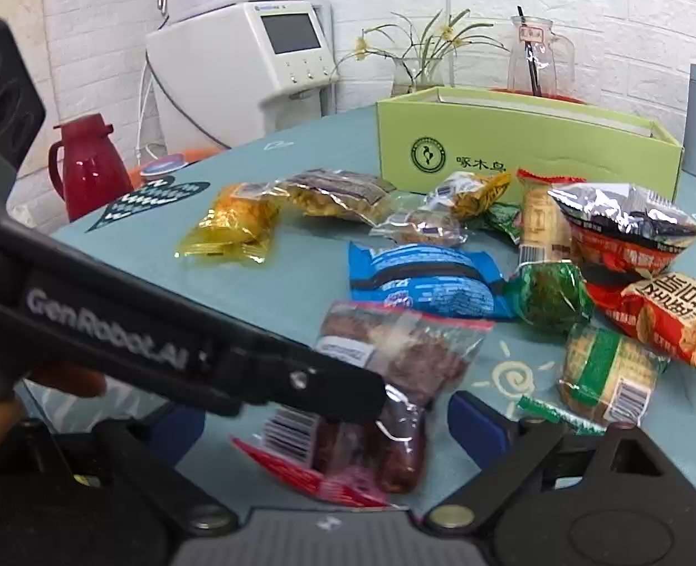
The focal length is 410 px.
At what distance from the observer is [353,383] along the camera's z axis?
0.373ft

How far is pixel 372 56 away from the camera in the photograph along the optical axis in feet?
2.837

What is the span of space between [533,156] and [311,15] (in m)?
0.780

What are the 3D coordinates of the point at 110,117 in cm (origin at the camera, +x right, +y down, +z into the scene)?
(-65.6, -46.7, 95.5)

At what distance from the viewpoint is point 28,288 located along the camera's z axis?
0.058 metres

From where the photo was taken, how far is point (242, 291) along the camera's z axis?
0.271 m

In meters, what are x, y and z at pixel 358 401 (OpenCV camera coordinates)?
(0.003, 0.034, 0.117)

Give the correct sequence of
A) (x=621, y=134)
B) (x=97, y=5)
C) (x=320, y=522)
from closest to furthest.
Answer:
1. (x=320, y=522)
2. (x=621, y=134)
3. (x=97, y=5)

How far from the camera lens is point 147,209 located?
43.4cm

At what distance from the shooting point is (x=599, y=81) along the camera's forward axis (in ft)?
2.047

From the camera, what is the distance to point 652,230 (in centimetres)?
18.5

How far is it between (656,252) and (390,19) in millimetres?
835

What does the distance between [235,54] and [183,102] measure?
0.243 m

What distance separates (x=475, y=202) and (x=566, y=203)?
0.082 meters

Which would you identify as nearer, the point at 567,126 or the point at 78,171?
the point at 567,126

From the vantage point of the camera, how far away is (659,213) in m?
0.182

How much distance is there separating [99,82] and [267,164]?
0.772m

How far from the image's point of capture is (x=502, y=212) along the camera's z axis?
29.4cm

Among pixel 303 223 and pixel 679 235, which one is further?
pixel 303 223

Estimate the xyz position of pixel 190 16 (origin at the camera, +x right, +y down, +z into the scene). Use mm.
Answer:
(-373, -648, 803)

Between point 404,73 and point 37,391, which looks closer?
point 37,391

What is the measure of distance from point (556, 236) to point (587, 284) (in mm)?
37

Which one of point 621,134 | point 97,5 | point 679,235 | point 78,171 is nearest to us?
point 679,235
